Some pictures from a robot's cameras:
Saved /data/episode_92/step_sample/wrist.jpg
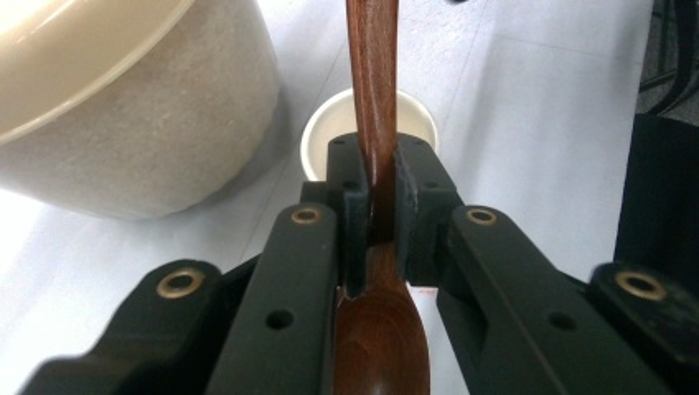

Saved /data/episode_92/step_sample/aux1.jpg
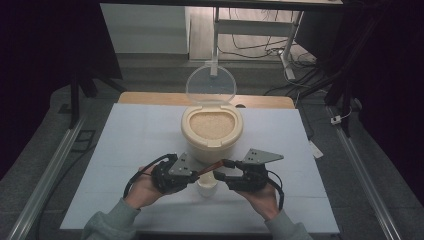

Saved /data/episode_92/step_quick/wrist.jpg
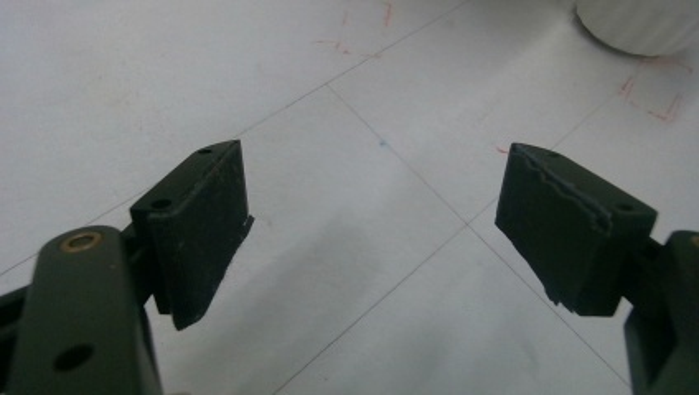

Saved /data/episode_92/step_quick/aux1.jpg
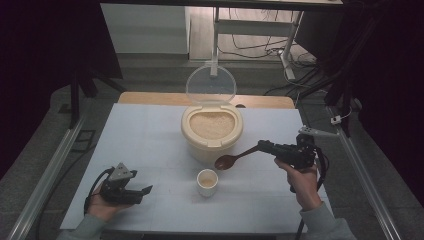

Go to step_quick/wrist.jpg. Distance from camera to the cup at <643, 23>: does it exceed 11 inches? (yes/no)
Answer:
No.
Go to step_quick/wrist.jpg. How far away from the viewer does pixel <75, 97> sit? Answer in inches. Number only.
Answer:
6.4
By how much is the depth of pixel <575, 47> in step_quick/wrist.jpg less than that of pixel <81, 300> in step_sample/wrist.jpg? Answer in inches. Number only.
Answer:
1.4
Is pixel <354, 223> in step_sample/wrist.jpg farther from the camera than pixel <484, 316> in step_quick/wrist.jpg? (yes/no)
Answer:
No.
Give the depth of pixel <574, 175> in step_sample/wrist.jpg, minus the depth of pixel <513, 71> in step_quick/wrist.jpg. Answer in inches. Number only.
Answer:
1.1
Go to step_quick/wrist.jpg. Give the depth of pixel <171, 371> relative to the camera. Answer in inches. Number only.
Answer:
4.5
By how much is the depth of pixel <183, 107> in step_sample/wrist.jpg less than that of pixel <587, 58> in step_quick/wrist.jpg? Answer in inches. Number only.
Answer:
1.2
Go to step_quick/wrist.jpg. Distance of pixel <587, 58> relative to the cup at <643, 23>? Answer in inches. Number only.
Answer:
1.0
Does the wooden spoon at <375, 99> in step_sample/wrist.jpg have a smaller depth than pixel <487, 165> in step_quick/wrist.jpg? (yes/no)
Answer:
Yes.
